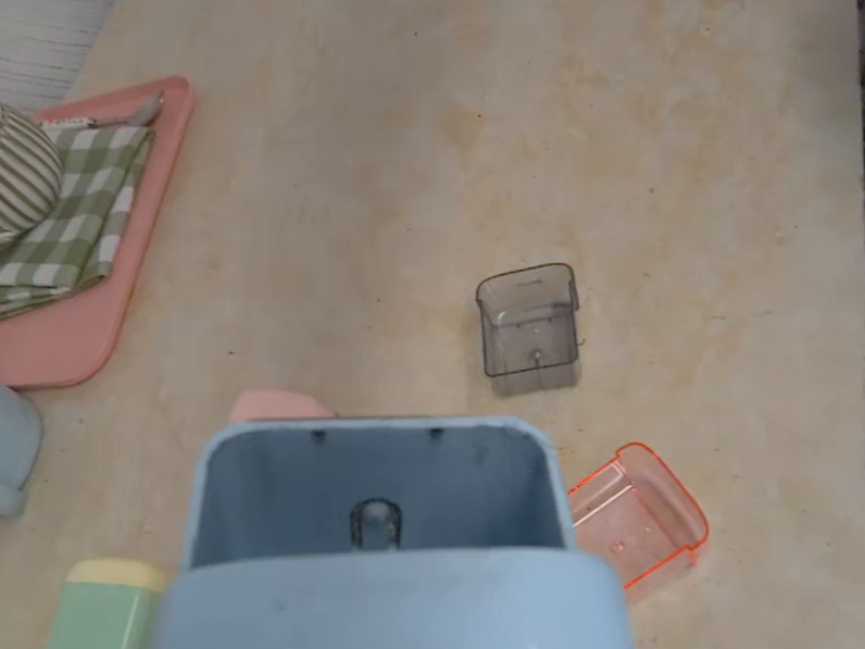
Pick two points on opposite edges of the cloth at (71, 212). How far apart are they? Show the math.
Real span ≈ 17.3 cm
Opposite edges: (24, 311), (114, 125)
Span in pixels = √((114 − 24)² + (311 − 125)²) = 207 px
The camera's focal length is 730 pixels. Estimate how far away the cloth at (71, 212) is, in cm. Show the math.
Depth = focal length × real span ÷ span in pixels = 730 × 17.3 ÷ 207 = 61.0 cm
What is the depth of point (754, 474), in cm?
34.3
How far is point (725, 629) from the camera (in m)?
0.32
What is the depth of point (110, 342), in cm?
53.5
